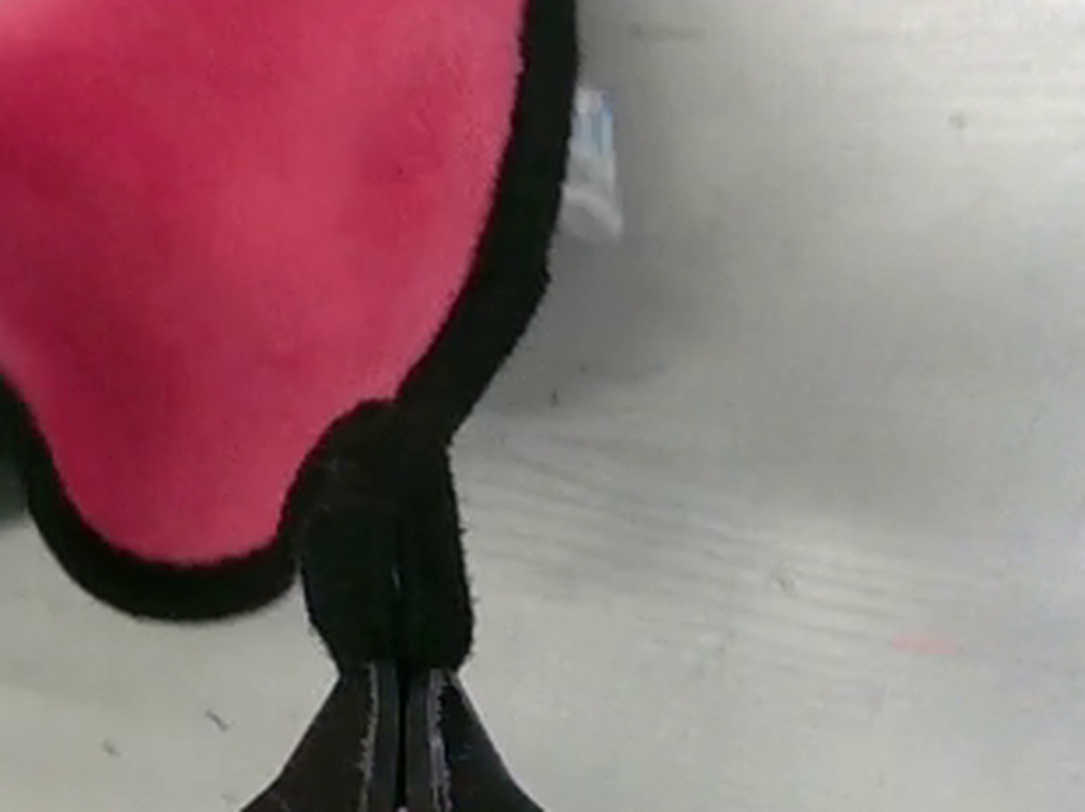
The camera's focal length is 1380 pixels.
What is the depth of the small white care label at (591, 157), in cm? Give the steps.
Physical span: about 2.7 cm
Endpoints: (591, 89), (591, 243)
Apparent span = 243 - 89 = 154 px
Depth = focal length * physical span / apparent span = 1380 * 2.7 / 154 = 24.2 cm
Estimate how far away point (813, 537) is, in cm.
24.7
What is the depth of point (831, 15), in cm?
22.5
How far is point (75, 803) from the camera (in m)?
0.331
